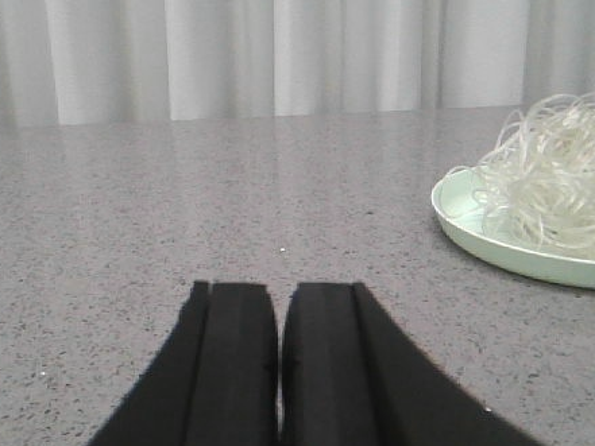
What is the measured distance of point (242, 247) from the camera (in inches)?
16.98

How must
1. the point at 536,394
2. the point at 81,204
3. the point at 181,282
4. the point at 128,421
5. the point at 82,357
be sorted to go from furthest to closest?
1. the point at 81,204
2. the point at 181,282
3. the point at 82,357
4. the point at 536,394
5. the point at 128,421

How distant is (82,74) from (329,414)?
75.8 centimetres

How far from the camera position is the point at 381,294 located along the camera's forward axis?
36.6 cm

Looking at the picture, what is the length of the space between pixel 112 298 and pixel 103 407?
100 mm

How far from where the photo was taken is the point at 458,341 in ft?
1.056

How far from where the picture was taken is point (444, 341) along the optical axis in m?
0.322

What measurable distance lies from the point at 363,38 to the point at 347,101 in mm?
79

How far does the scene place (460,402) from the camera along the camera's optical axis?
8.2 cm

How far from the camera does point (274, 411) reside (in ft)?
0.282

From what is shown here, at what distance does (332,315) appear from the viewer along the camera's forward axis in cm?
10.8

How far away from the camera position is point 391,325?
102mm

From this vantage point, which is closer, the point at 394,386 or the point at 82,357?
the point at 394,386

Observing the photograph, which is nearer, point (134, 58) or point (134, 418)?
point (134, 418)

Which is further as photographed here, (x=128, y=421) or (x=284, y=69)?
(x=284, y=69)

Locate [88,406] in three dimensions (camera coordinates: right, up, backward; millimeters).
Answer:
(-87, -76, -283)

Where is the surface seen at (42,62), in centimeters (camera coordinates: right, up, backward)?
(-30.2, 19.0, -76.8)

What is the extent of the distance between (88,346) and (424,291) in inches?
6.98

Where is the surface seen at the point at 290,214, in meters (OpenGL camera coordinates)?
(-0.005, 0.006, -0.482)

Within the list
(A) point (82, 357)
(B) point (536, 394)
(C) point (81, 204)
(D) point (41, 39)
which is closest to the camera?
(B) point (536, 394)

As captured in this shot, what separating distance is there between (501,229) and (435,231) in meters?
0.066

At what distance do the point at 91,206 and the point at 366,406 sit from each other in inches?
18.13

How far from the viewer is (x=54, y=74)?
76.4 cm
